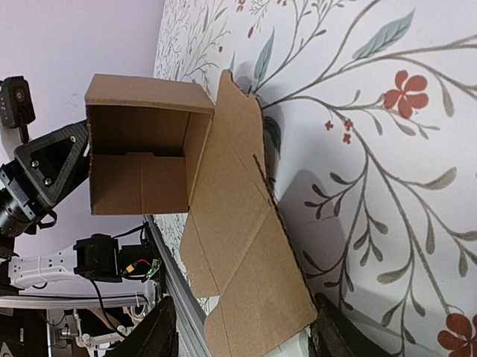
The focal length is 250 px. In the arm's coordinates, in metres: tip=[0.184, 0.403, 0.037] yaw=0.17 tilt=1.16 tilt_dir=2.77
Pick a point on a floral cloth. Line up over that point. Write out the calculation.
Floral cloth: at (363, 83)
Spot straight below the gripper: (292, 294)
Error right in the picture ≈ 0.039 m
Error up in the picture ≈ 0.084 m
Picture right, in the arm's axes = (cos(yaw), sin(yaw)) = (cos(0.17), sin(0.17)) = (0.986, 0.169)
Picture up, in the arm's axes = (-sin(yaw), cos(yaw)) = (-0.169, 0.986)
Move = error right * picture right + error up * picture up = 0.039 * (0.986, 0.169) + 0.084 * (-0.169, 0.986) = (0.024, 0.089) m
Target = tip + move = (0.184, 0.403) + (0.024, 0.089) = (0.208, 0.492) m
Distance to move = sqrt(0.024^2 + 0.089^2) = 0.092 m
Lined up to begin with (within 0.02 m)? 0.092 >= 0.02, so no
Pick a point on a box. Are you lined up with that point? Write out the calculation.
Box: at (171, 152)
Spot straight below the gripper: (292, 294)
Error right in the picture ≈ -0.168 m
Error up in the picture ≈ 0.089 m
Picture right, in the arm's axes = (cos(yaw), sin(yaw)) = (cos(0.17), sin(0.17)) = (0.986, 0.169)
Picture up, in the arm's axes = (-sin(yaw), cos(yaw)) = (-0.169, 0.986)
Move = error right * picture right + error up * picture up = -0.168 * (0.986, 0.169) + 0.089 * (-0.169, 0.986) = (-0.181, 0.059) m
Target = tip + move = (0.184, 0.403) + (-0.181, 0.059) = (0.003, 0.462) m
Distance to move = sqrt((-0.181)^2 + 0.059^2) = 0.190 m
Lined up (within 0.02 m)? 0.190 >= 0.02, so no
